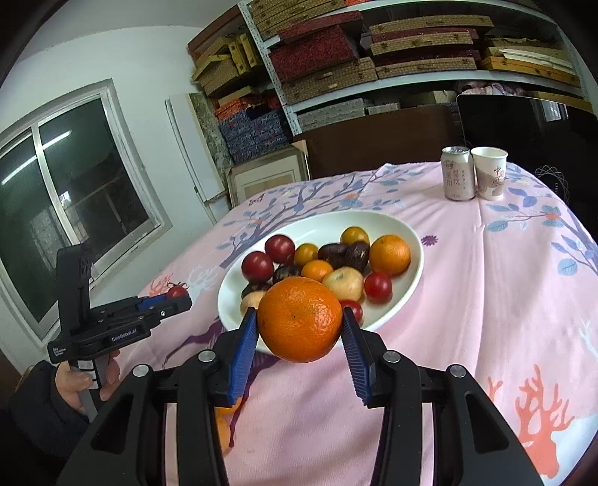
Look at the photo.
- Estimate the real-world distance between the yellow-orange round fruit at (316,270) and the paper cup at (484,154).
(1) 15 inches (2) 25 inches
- (1)
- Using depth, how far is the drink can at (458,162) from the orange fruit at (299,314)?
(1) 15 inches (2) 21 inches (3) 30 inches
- (1)
